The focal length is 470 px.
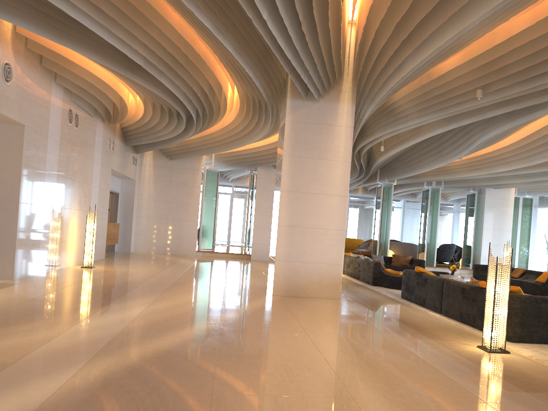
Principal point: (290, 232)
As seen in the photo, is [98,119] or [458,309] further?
[98,119]

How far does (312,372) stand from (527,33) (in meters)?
5.22

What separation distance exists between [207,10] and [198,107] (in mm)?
4597

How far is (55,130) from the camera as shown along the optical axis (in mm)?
9281

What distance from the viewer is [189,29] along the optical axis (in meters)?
7.24

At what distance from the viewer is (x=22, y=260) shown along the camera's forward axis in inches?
324

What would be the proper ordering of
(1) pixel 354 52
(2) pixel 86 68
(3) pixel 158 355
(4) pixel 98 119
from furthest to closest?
(4) pixel 98 119 → (2) pixel 86 68 → (1) pixel 354 52 → (3) pixel 158 355

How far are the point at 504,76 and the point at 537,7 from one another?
148 centimetres

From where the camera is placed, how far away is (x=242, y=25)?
20.8 ft

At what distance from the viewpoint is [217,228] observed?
83.3 ft

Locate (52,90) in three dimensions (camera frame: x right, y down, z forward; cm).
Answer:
(-451, -270, 900)

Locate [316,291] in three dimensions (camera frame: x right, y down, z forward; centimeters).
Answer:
(47, 106, 855)

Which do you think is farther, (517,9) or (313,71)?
(313,71)

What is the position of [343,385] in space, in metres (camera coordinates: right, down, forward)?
(0.40, 1.17, 3.63)

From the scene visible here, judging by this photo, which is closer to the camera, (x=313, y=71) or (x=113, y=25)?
(x=113, y=25)

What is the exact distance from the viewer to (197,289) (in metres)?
8.46

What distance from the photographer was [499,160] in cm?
1418

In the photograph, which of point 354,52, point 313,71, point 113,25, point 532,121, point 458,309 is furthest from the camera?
point 532,121

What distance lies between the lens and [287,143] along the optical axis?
8.47 m

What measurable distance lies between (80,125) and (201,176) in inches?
292

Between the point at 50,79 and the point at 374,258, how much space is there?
34.6 feet

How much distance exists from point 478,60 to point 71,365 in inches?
265

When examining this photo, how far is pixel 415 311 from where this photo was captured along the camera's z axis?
7.78m
